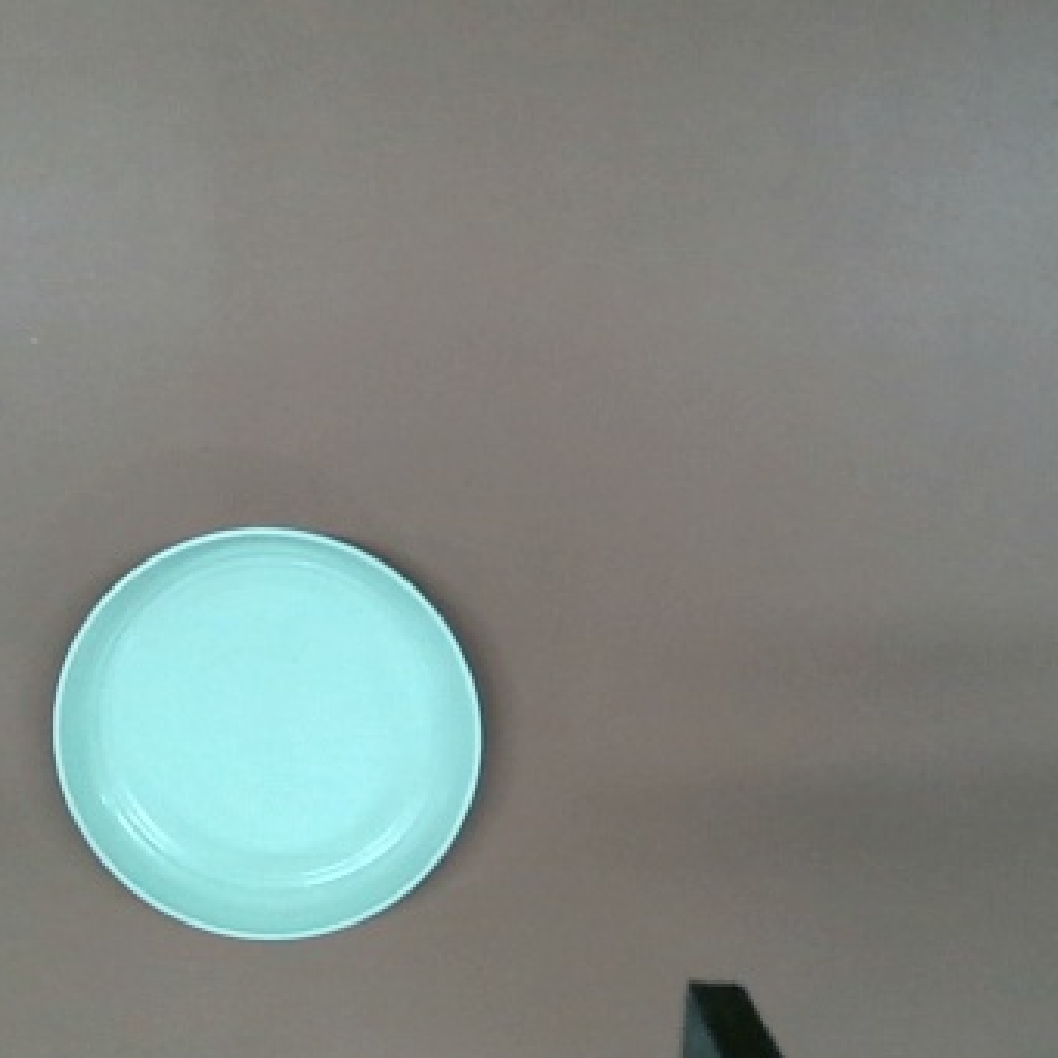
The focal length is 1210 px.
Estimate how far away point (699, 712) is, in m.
0.58
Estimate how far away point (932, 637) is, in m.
0.57
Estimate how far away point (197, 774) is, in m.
0.58
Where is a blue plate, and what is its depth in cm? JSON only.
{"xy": [265, 693], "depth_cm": 57.3}
